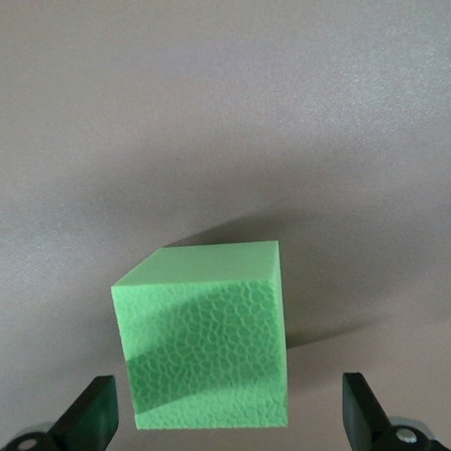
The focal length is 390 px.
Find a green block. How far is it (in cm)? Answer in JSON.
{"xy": [199, 307], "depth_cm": 13.8}
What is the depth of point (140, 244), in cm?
19.5
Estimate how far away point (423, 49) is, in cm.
16.3
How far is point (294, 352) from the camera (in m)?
0.203
